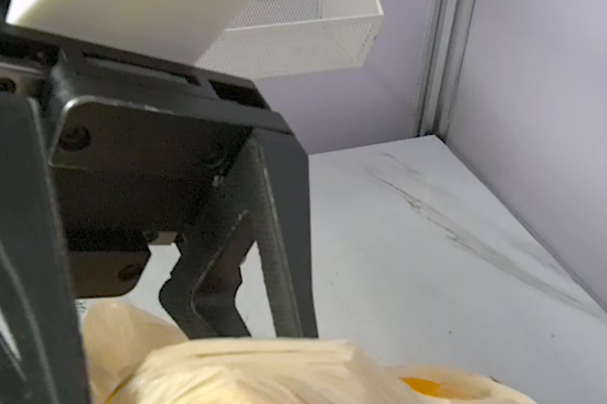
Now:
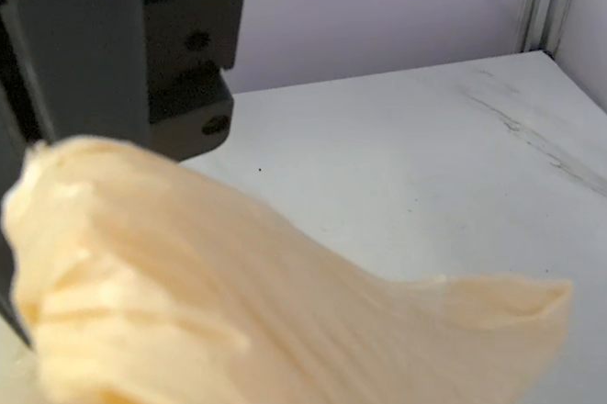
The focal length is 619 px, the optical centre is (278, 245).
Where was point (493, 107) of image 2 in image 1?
[397, 187]
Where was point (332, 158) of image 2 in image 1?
hidden
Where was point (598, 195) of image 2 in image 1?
[487, 263]
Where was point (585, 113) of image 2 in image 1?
[473, 191]
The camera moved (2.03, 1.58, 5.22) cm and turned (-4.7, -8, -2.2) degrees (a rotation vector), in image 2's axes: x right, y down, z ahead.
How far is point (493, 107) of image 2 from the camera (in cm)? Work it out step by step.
Same point in image 1: (397, 187)
Lens distortion: small, but non-square pixels can throw off triangulation
Depth ≈ 56.9 cm
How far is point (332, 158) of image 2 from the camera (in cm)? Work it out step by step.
Same point in image 1: hidden, so can't triangulate
Depth ≈ 53.0 cm
